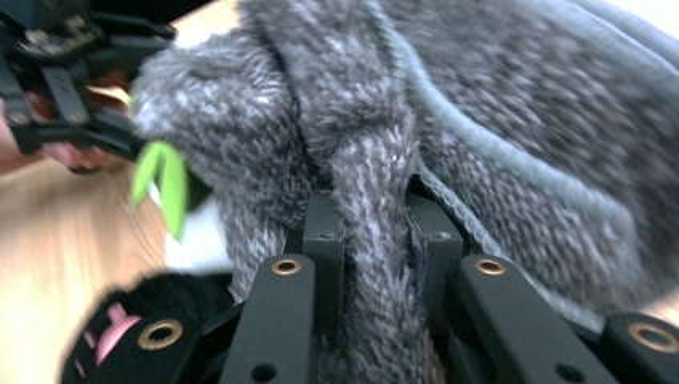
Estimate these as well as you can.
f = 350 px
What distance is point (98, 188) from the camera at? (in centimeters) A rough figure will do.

Point (98, 188) sits about 29 centimeters away.

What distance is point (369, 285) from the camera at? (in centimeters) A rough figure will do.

Point (369, 285) sits about 8 centimeters away.

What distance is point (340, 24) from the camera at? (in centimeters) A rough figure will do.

Point (340, 24) sits about 9 centimeters away.

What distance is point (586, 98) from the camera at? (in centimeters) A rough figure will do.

Point (586, 98) sits about 8 centimeters away.

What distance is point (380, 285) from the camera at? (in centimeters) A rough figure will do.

Point (380, 285) sits about 8 centimeters away.

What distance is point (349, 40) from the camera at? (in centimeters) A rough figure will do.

Point (349, 40) sits about 9 centimeters away.

